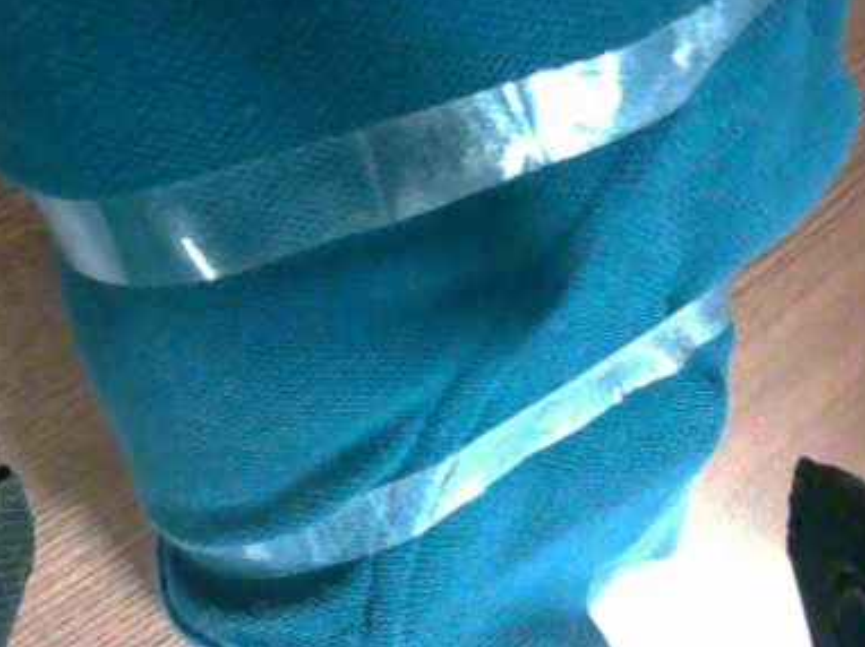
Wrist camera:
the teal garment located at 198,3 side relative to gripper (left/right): left
